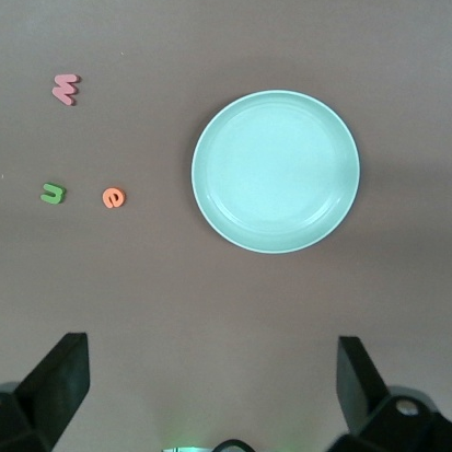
Would you say the blue plate is wider than 10 inches? Return a boolean. Answer: false
Give me the range from the camera to the blue plate. I need it in inches. Answer: 20.5 inches
